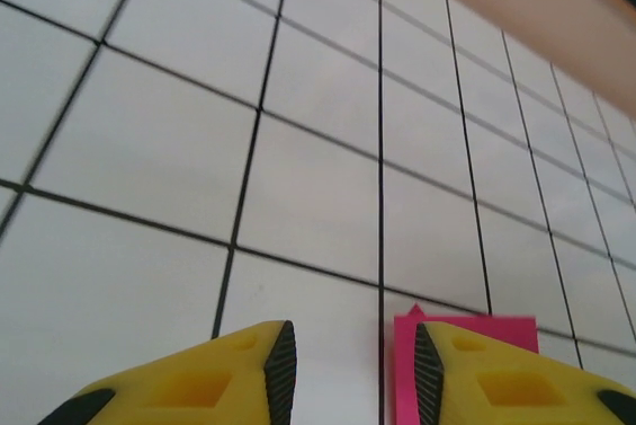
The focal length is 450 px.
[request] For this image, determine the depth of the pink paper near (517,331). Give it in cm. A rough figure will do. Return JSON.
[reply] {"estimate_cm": 28}
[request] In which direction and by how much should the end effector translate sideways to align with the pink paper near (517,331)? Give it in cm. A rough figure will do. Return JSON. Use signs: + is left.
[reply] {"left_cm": -10}
